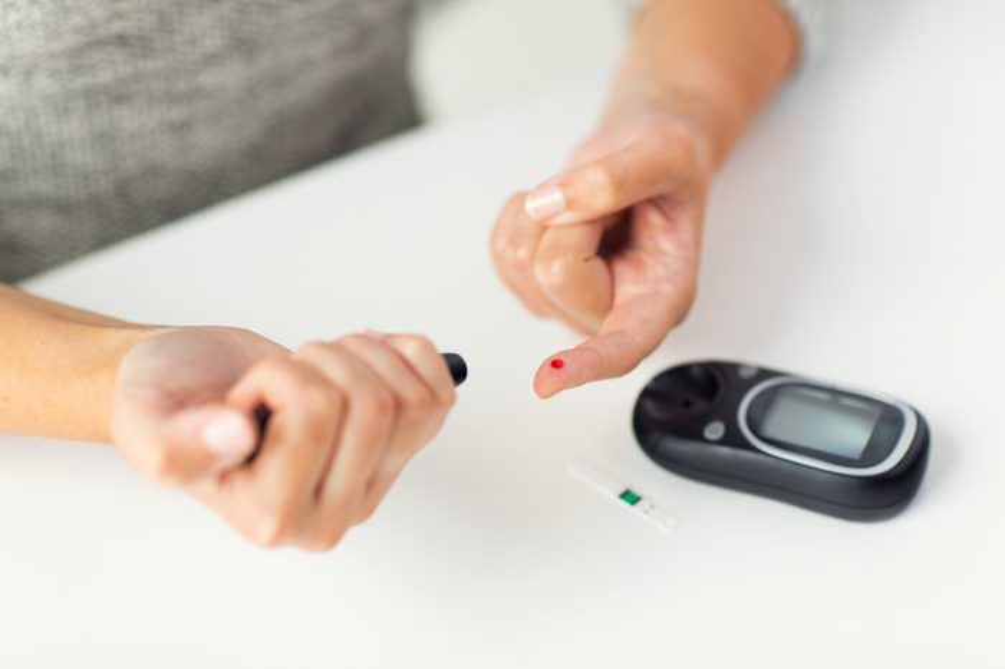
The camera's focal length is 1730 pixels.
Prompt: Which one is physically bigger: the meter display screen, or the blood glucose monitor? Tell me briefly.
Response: The blood glucose monitor is bigger.

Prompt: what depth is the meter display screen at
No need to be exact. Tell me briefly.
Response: 54 centimeters or so.

